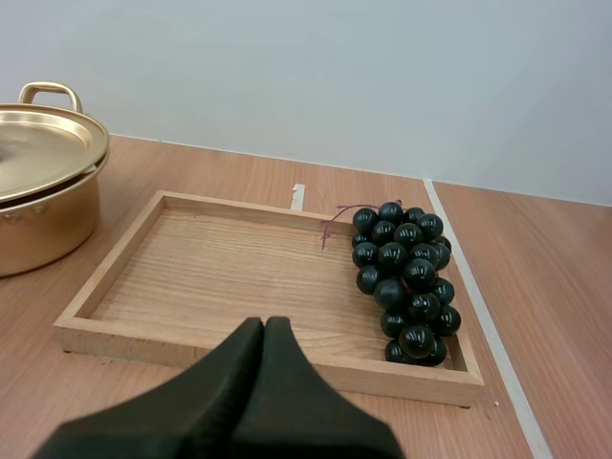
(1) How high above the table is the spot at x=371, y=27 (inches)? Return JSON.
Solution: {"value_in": 6.5}
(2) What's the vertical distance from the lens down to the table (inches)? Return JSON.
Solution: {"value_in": 8.5}
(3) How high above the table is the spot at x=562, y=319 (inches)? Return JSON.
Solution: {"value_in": 0.0}
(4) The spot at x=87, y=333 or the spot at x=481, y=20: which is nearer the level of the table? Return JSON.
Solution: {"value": "spot at x=87, y=333"}
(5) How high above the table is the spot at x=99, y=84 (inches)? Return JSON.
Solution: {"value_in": 2.5}
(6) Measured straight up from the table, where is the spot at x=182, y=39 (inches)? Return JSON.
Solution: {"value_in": 5.0}
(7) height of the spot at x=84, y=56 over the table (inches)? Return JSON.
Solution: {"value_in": 3.7}
